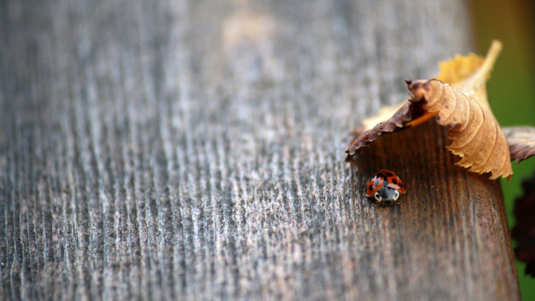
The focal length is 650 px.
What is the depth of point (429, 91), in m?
0.089
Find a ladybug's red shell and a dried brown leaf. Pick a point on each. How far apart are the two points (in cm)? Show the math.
Ladybug's red shell: at (383, 182), depth ~ 9.0 cm
Dried brown leaf: at (454, 113), depth ~ 9.1 cm
Gap across the image ~ 1.4 cm
Depth gap = 9.1 - 9.0 = 0.1 cm
Straight-line distance = sqrt(gap across the image**2 + depth gap**2) = sqrt(1.4**2 + 0.1**2) = 1.4 cm
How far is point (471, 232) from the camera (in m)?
0.087
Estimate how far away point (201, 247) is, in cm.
9.1
